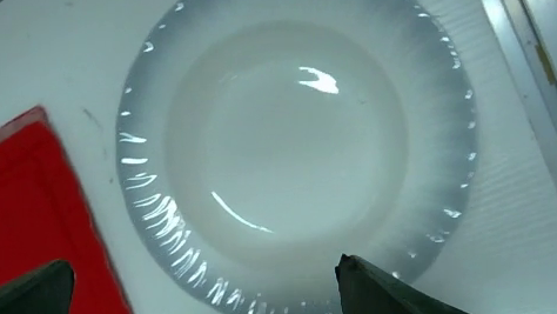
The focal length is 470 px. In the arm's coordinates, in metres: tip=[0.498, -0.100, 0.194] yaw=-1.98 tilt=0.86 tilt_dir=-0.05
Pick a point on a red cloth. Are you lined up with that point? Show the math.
Red cloth: at (2, 212)
Where the gripper would land if it went straight down: (310, 214)
Error right in the picture ~ -0.262 m
Error up in the picture ~ -0.006 m
Picture right, in the arm's axes = (cos(yaw), sin(yaw)) = (cos(-1.98), sin(-1.98)) = (-0.398, -0.917)
Picture up, in the arm's axes = (-sin(yaw), cos(yaw)) = (0.917, -0.398)
Move = error right * picture right + error up * picture up = -0.262 * (-0.398, -0.917) + (-0.006) * (0.917, -0.398) = (0.099, 0.243) m
Goal = tip + move = (0.498, -0.100) + (0.099, 0.243) = (0.597, 0.143) m
Length of the move = sqrt(0.099**2 + 0.243**2) = 0.262 m
Lined up (within 0.02 m)? 0.262 >= 0.02, so no
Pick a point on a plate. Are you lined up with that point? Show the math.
Plate: at (297, 120)
Where the gripper would land if it went straight down: (310, 214)
Error right in the picture ~ -0.007 m
Error up in the picture ~ 0.059 m
Picture right, in the arm's axes = (cos(yaw), sin(yaw)) = (cos(-1.98), sin(-1.98)) = (-0.398, -0.917)
Picture up, in the arm's axes = (-sin(yaw), cos(yaw)) = (0.917, -0.398)
Move = error right * picture right + error up * picture up = -0.007 * (-0.398, -0.917) + 0.059 * (0.917, -0.398) = (0.057, -0.017) m
Goal = tip + move = (0.498, -0.100) + (0.057, -0.017) = (0.555, -0.117) m
Length of the move = sqrt(0.057**2 + (-0.017)**2) = 0.059 m
Lined up (within 0.02 m)? 0.059 >= 0.02, so no
